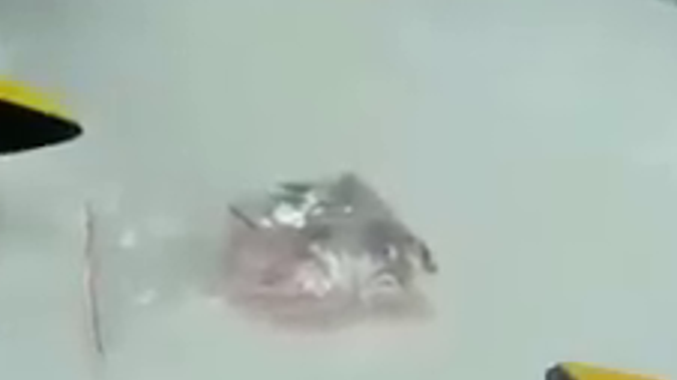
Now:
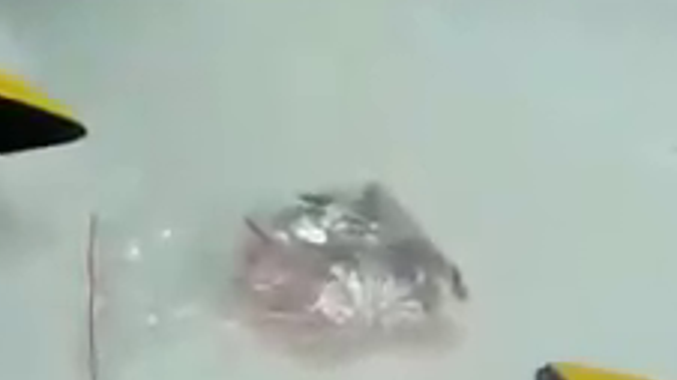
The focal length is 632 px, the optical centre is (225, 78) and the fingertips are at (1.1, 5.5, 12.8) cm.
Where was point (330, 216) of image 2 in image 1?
[308, 202]
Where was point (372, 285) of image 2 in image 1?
[349, 261]
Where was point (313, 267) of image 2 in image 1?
[294, 248]
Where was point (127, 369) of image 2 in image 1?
[123, 352]
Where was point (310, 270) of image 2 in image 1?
[291, 252]
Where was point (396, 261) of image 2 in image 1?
[370, 239]
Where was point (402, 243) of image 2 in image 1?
[375, 224]
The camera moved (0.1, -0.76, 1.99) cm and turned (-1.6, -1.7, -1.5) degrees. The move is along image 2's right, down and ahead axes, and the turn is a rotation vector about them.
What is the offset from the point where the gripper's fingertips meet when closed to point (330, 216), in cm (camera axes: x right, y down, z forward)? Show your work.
Match in image 1: (308, 202)
Lens distortion: small
With the camera's turn undone = (308, 202) rotated by (1.6, 1.7, 1.5) degrees = (324, 187)
Parallax in y = 187 - 216 = -29 px
Pixels from centre = 187 - 78 = 109 px
Depth = (focal length * move down - pixels from centre * move ahead) / parallax = (632 * (-0.76) - 109 * 1.99) / (-29) = (-480.32 - 216.91) / (-29) = -697.23 / (-29) = 24.0 cm
Right of the camera ~ 4.1 cm
Down from the camera ~ 5.4 cm
Offset = (right, down, depth) - fingertips = (4.1, 5.4, 24.0) - (1.1, 5.5, 12.8) = (3.0, -0.1, 11.2) cm
Between the fingers? no
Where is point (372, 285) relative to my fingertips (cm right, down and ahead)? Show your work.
Match in image 1: (349, 261)
Lens distortion: too large to triangulate
Depth by eye ~ 20.6 cm
Right of the camera ~ 5.1 cm
Down from the camera ~ 7.2 cm
Offset = (right, down, depth) - fingertips = (5.1, 7.2, 20.6) - (1.1, 5.5, 12.8) = (4.0, 1.7, 7.8) cm
Between the fingers? no
